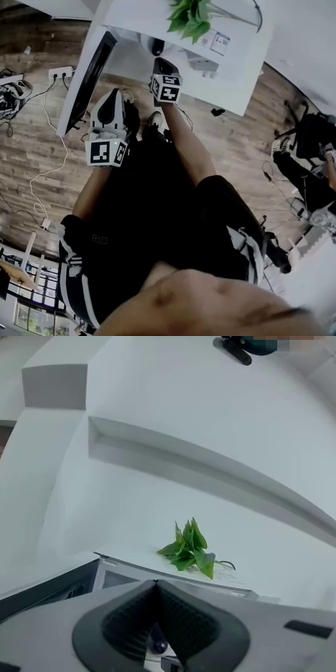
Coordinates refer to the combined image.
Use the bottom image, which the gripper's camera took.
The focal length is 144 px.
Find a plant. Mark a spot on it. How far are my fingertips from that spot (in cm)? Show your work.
Where the fingertips would meet: pixel (165, 578), depth: about 11.0 cm
Plant: pixel (188, 547), depth: about 34.4 cm
Forward = object depth - fingertip depth = 34.4 - 11.0 = 23.4 cm
Right of the fingertips: about 7.1 cm
Down from the fingertips: about 3.4 cm
Distance = sqrt(forward^2 + right^2 + down^2) = sqrt(23.4^2 + 7.1^2 + 3.4^2) = 24.7 cm
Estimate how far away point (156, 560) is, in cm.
32.4
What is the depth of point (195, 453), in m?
0.67
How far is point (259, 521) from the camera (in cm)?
76.6
